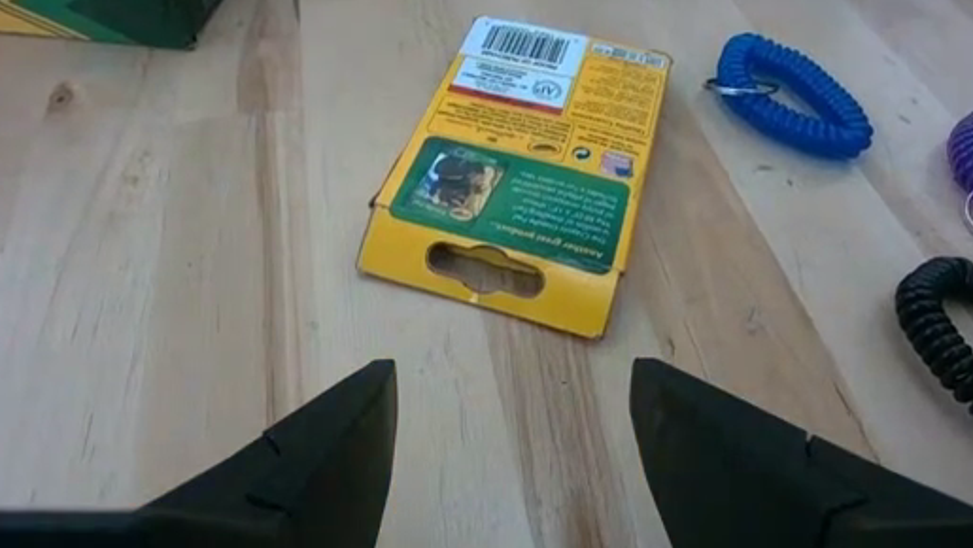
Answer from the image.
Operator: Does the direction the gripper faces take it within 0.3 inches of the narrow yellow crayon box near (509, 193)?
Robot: No.
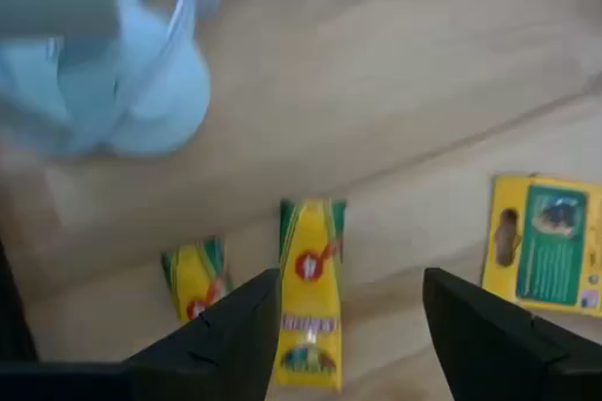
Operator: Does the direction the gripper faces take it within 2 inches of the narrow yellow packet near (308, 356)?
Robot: No.
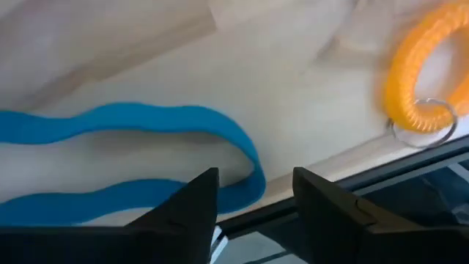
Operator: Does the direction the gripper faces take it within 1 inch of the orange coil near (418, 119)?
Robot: No.
